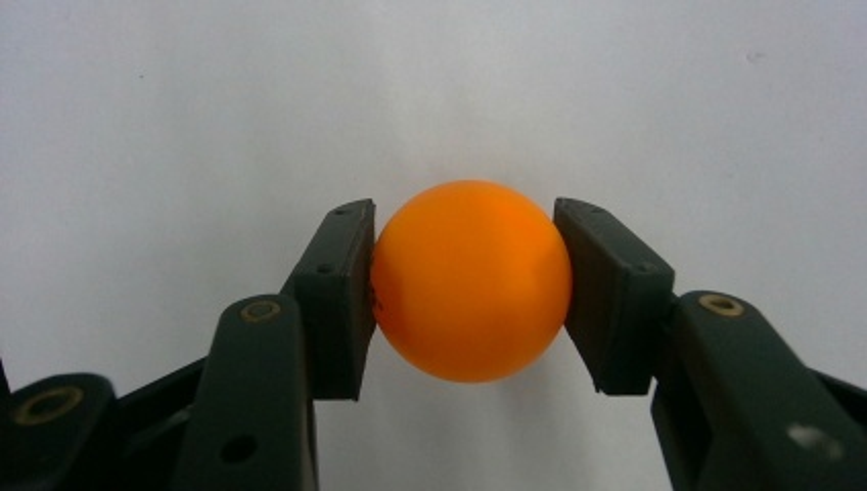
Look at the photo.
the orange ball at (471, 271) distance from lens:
8.5 cm
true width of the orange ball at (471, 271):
4.0 cm
